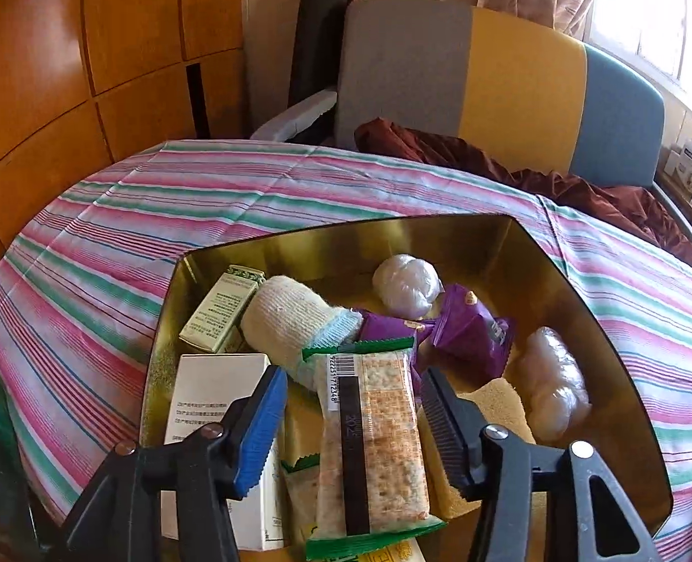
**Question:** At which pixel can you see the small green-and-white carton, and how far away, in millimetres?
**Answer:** [220, 308], 191 mm

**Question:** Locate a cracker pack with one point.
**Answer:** [373, 435]

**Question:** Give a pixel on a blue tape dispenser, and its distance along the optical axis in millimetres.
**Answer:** The camera can't see the blue tape dispenser from here.

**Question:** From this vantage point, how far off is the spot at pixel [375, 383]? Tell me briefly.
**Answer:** It's roughly 141 mm from the lens.

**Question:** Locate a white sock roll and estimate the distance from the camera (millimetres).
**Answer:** [295, 323], 171 mm

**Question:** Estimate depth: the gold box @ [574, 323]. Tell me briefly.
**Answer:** That's 170 mm.

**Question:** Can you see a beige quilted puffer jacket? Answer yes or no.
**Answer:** No

